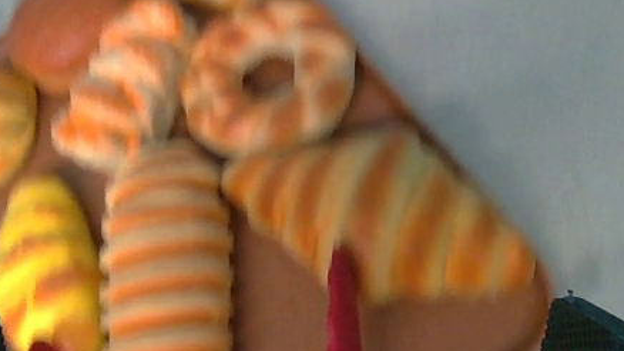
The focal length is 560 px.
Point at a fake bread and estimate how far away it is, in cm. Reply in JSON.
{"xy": [164, 298], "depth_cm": 25.6}
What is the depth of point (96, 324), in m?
0.28
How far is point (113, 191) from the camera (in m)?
0.30
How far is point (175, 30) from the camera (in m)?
0.34
